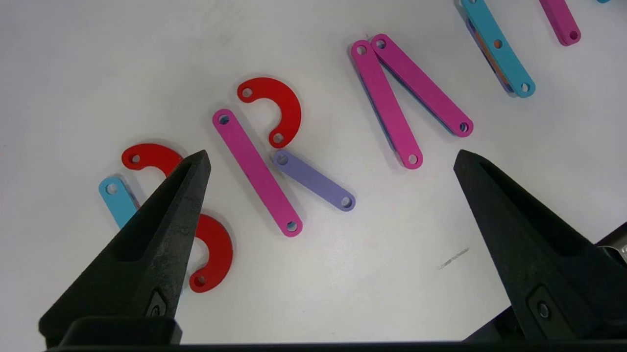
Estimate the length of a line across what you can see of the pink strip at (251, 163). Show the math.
Actual size ~ 13.1 cm
Endpoints: (218, 111), (296, 234)
Apparent size = sqrt((296 - 218)**2 + (234 - 111)**2) = 146 px
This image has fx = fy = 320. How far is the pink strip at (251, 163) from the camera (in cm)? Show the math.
Depth = focal length * actual size / apparent size = 320 * 13.1 / 146 = 28.7 cm
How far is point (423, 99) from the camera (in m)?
0.297
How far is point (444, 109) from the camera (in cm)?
29.8
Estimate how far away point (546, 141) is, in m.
0.320
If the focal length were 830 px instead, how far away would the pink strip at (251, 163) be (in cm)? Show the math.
Depth = focal length * actual size / apparent size = 830 * 13.1 / 146 = 74.5 cm
